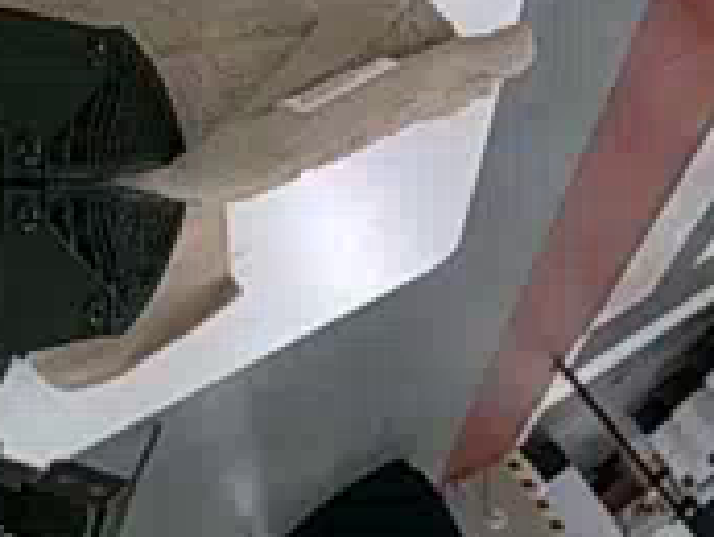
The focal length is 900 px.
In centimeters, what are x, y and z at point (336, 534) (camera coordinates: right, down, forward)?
(-8.9, 141.6, 499.9)

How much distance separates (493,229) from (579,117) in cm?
60.6

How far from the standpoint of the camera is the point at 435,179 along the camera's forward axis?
841mm

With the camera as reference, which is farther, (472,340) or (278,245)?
(472,340)

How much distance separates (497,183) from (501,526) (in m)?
4.29

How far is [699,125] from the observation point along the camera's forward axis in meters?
3.83

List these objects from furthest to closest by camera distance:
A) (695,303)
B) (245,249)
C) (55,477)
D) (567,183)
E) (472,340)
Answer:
(695,303) → (472,340) → (567,183) → (245,249) → (55,477)

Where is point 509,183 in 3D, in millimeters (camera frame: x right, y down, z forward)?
(569, -313, 3265)

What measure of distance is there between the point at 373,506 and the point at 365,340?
1.60 m

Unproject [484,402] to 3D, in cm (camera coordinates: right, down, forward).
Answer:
(79.4, 81.6, 551.4)

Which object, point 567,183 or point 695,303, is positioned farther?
point 695,303

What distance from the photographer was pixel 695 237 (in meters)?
5.26

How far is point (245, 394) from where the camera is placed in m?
3.50

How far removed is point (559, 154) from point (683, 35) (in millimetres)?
632

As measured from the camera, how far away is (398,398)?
4.57m

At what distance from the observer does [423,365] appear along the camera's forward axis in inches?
172.21

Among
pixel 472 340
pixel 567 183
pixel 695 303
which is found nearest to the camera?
pixel 567 183

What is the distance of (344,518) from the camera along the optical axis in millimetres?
5025

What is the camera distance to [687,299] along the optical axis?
6.49 metres

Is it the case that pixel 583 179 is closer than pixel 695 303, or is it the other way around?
pixel 583 179

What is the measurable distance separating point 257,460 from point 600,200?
1.91 meters

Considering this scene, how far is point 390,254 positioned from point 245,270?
180mm

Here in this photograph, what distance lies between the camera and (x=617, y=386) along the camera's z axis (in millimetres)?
7557
